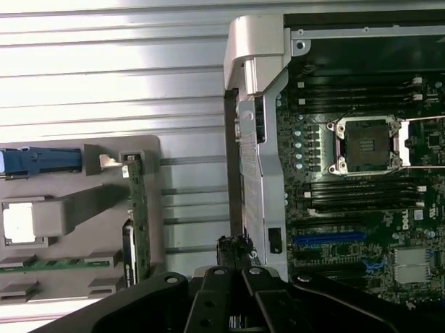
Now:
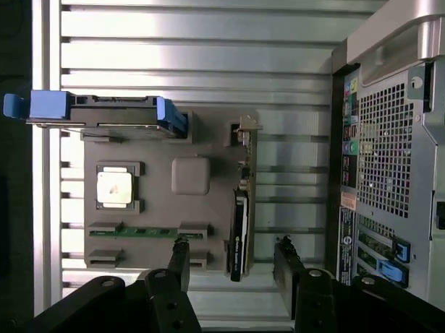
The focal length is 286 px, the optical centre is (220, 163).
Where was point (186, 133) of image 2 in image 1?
[80, 167]
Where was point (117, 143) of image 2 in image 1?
[23, 179]
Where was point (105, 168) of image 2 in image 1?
[10, 205]
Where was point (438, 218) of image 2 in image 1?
[269, 243]
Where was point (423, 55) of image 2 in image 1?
[248, 91]
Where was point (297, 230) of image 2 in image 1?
[207, 247]
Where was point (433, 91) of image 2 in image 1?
[265, 123]
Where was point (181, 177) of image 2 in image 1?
[39, 221]
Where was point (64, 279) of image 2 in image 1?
out of view
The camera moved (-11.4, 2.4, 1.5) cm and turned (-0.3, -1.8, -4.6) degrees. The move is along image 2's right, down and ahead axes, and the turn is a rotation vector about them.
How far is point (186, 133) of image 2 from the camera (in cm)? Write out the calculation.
In image 1: (80, 167)
Lens distortion: small
With the camera's turn undone = (80, 167) rotated by (0.3, 1.8, 4.6) degrees = (91, 155)
Parallax in x = 91 - 186 = -95 px
Pixels from centre = 91 - 220 = -129 px
Depth = (focal length * move right - pixels from centre * move ahead) / parallax = (286 * (-11.4) - (-129) * 1.5) / (-95) = (-3260.4 - (-193.5)) / (-95) = -3066.9 / (-95) = 32.3 cm
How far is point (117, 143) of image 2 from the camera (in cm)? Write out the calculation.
In image 1: (23, 179)
Lens distortion: small
With the camera's turn undone = (23, 179) rotated by (0.3, 1.8, 4.6) degrees = (35, 162)
Parallax in x = 35 - 117 = -82 px
Pixels from centre = 35 - 220 = -185 px
Depth = (focal length * move right - pixels from centre * move ahead) / parallax = (286 * (-11.4) - (-185) * 1.5) / (-82) = (-3260.4 - (-277.5)) / (-82) = -2982.9 / (-82) = 36.4 cm
